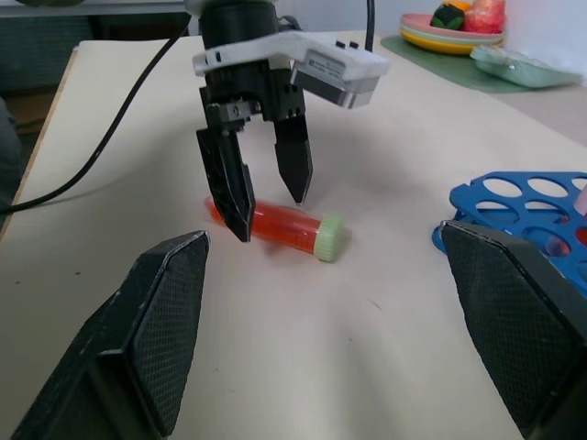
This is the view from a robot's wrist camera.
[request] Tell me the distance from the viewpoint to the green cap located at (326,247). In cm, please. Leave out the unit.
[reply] 24.9
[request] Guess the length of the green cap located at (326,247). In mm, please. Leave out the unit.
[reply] 32
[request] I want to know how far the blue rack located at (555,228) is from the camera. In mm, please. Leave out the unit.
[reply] 241
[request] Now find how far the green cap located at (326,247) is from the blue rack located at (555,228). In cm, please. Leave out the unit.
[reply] 15.3
